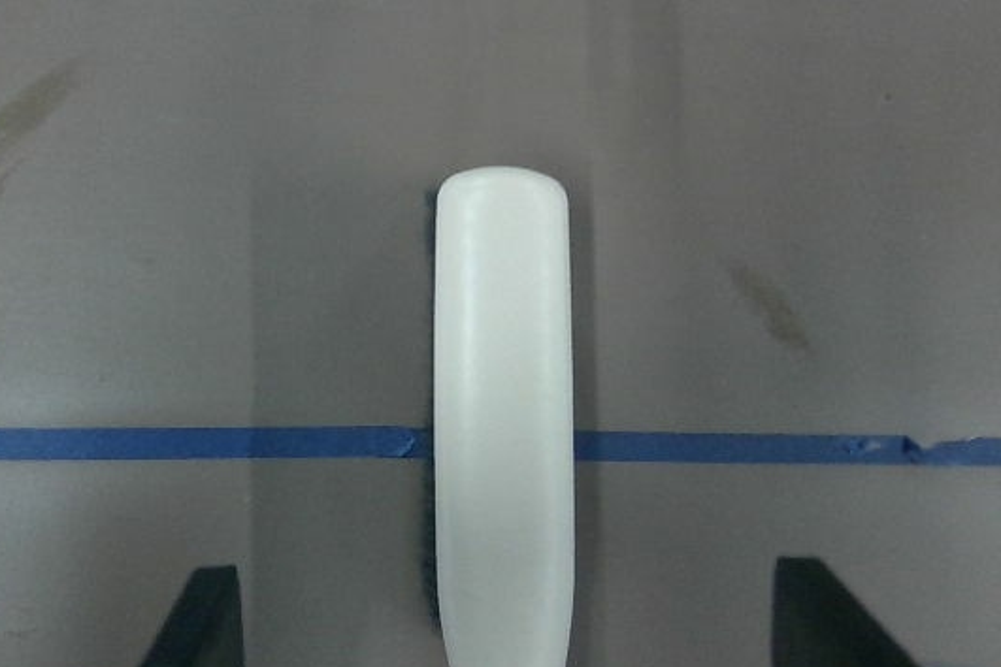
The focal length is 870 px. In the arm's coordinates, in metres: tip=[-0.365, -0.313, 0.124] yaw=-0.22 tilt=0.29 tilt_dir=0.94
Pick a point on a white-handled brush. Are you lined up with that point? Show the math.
White-handled brush: at (500, 372)
Where the gripper would land: (450, 530)
Error right in the picture ≈ 0.014 m
Error up in the picture ≈ 0.042 m
Picture right, in the arm's axes = (cos(yaw), sin(yaw)) = (cos(-0.22), sin(-0.22)) = (0.976, -0.218)
Picture up, in the arm's axes = (-sin(yaw), cos(yaw)) = (0.218, 0.976)
Move = error right × picture right + error up × picture up = 0.014 × (0.976, -0.218) + 0.042 × (0.218, 0.976) = (0.023, 0.038) m
Goal = tip + move = (-0.365, -0.313) + (0.023, 0.038) = (-0.342, -0.275) m
Distance to move = √(0.023² + 0.038²) = 0.044 m
Lined up (within 0.02 m)? 0.044 ≥ 0.02, so no
